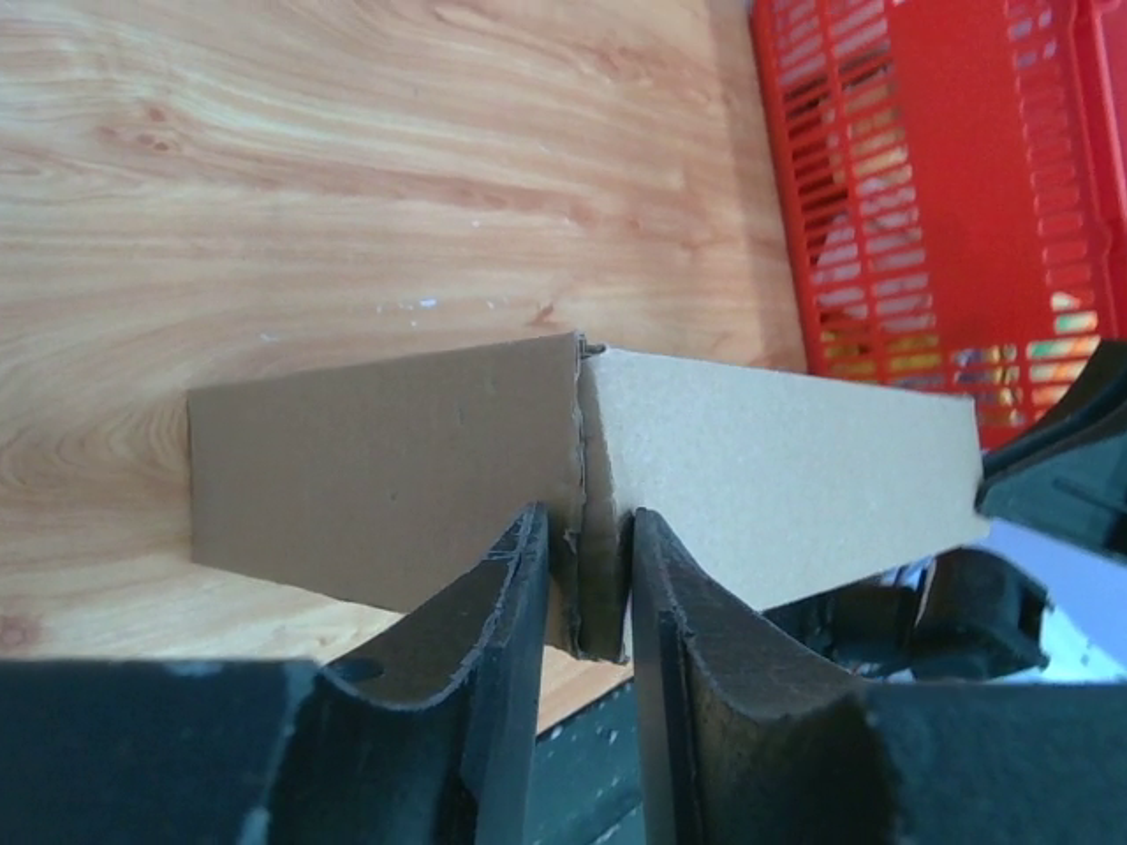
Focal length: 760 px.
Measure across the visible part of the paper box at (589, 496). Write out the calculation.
Real span ≈ 26.9 cm
Endpoints: (190, 431), (932, 553)
Span in pixels = √((932 − 190)² + (553 − 431)²) = 752 px
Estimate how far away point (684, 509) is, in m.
0.171
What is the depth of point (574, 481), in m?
0.152
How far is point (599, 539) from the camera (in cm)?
15.0
